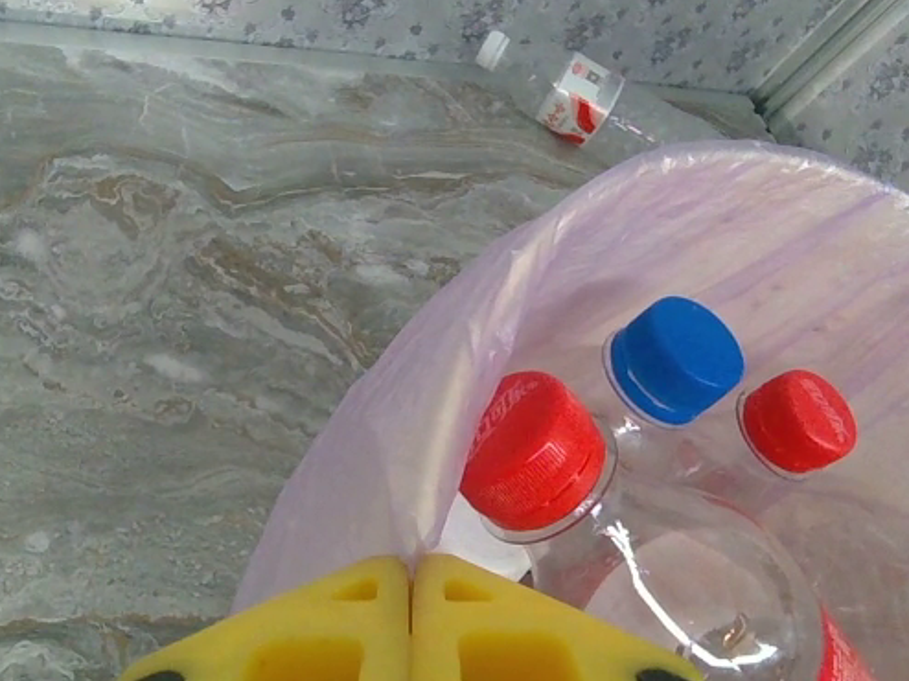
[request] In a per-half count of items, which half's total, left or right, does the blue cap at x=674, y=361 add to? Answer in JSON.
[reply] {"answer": "right"}
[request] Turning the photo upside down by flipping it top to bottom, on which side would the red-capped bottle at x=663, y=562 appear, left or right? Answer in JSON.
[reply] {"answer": "right"}
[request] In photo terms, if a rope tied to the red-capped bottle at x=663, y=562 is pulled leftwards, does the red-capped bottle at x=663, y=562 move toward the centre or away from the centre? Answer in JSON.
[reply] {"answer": "toward the centre"}
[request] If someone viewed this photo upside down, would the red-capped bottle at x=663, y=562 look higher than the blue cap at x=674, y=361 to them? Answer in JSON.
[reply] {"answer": "yes"}
